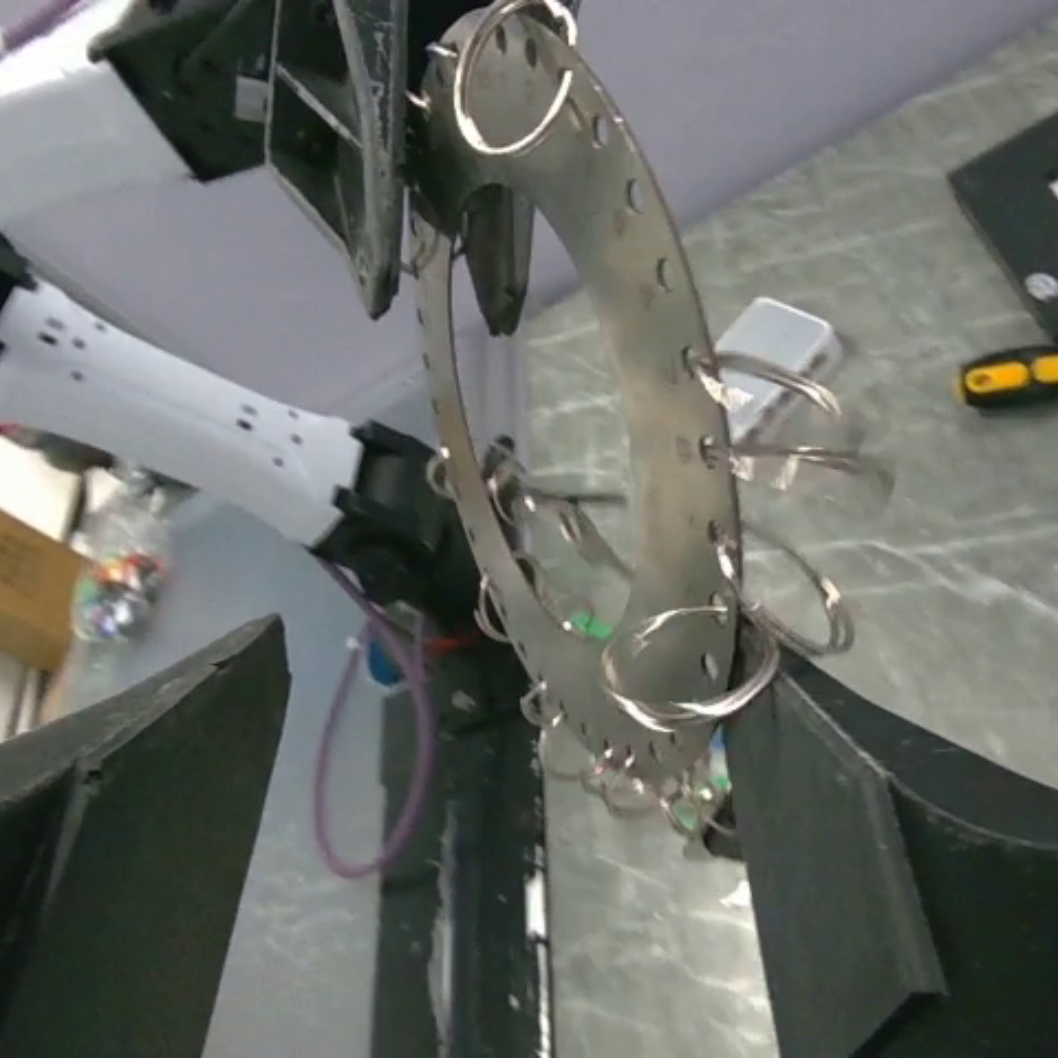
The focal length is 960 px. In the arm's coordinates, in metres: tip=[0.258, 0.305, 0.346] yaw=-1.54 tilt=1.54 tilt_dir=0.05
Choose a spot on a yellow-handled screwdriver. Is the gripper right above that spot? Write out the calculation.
Yellow-handled screwdriver: at (1021, 375)
Spot straight below the gripper: (997, 1020)
Error right in the picture: about 0.097 m
Error up in the picture: about 0.277 m
Picture right, in the arm's axes = (cos(yaw), sin(yaw)) = (cos(-1.54), sin(-1.54)) = (0.031, -1.000)
Picture up, in the arm's axes = (-sin(yaw), cos(yaw)) = (1.000, 0.031)
Move = error right * picture right + error up * picture up = 0.097 * (0.031, -1.000) + 0.277 * (1.000, 0.031) = (0.280, -0.088) m
New position = tip + move = (0.258, 0.305) + (0.280, -0.088) = (0.538, 0.217) m
Distance to move = sqrt(0.280^2 + (-0.088)^2) = 0.294 m
Lined up (within 0.02 m)? 0.294 >= 0.02, so no
